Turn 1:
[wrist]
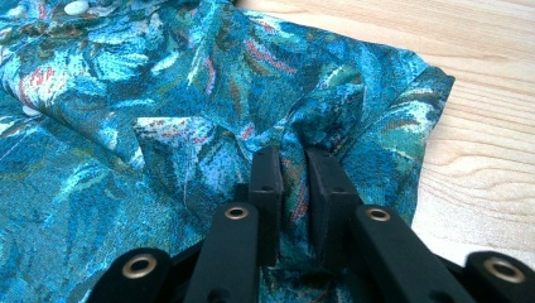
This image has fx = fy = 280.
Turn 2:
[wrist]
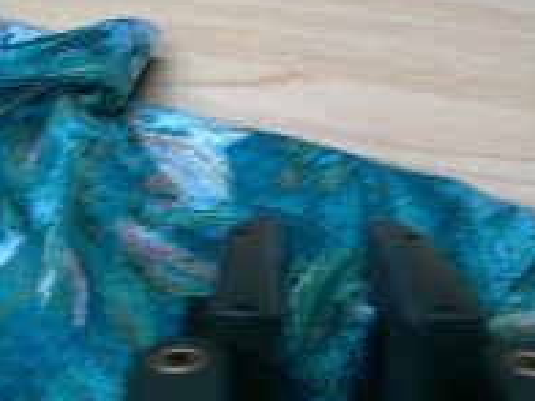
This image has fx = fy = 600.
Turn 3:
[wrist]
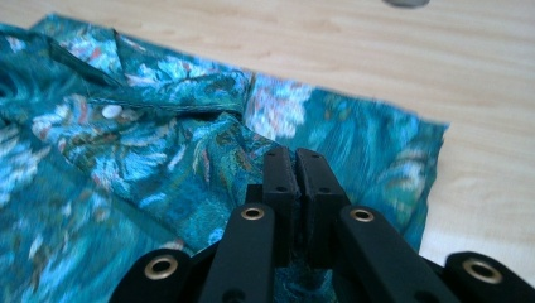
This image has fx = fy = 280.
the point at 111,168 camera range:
16.1 cm
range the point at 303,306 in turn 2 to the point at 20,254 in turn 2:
6.7 cm
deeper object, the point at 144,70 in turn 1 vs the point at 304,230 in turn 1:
The point at 144,70 in turn 1
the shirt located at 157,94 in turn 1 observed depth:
11.1 cm
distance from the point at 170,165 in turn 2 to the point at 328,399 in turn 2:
8.2 cm
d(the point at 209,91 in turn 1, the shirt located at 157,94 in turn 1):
2.1 cm
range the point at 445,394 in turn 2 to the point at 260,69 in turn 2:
12.9 cm
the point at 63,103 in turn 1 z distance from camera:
10.2 cm
